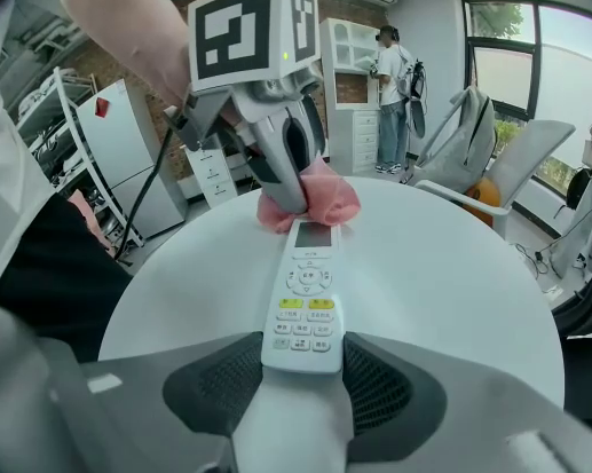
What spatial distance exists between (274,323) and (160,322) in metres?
0.129

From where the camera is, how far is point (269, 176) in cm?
15.0

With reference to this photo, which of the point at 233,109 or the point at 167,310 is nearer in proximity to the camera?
the point at 233,109

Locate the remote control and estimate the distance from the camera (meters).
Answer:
(305,293), 0.120 meters

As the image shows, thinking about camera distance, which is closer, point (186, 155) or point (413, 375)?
point (413, 375)

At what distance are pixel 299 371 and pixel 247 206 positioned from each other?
0.806 feet

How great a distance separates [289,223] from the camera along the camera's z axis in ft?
0.650

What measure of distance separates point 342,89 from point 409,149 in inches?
55.92

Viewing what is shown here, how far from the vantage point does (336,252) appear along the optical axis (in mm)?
142

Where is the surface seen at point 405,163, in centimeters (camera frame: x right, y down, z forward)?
(144.1, -99.7, 197.8)

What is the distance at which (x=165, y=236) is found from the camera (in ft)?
5.405

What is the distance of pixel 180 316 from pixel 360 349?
6.39 inches

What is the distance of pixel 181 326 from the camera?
0.134 m

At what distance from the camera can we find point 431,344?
8.7 centimetres

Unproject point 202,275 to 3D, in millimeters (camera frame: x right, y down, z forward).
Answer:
(-106, 43, 180)

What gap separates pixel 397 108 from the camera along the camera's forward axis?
1.530 meters

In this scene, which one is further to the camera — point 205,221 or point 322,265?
point 205,221

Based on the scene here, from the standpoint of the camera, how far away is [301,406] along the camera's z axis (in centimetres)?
7.8
